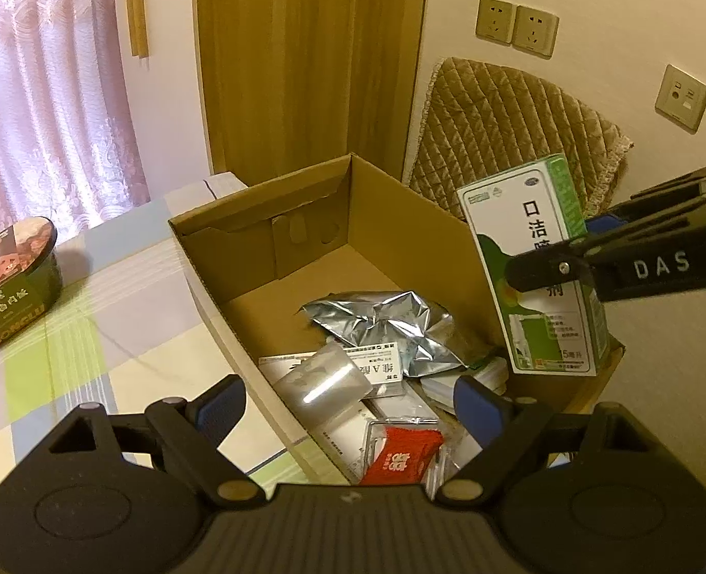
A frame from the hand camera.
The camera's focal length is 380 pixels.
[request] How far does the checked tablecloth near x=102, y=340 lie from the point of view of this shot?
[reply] approximately 36.5 cm
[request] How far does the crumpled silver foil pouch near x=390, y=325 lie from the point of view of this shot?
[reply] approximately 33.0 cm
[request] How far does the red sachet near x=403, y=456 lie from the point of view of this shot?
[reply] approximately 22.7 cm
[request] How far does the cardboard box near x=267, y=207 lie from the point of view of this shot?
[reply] approximately 37.2 cm
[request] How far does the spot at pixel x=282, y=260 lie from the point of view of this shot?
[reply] approximately 43.2 cm
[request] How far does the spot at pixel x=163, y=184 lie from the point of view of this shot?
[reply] approximately 101.8 cm
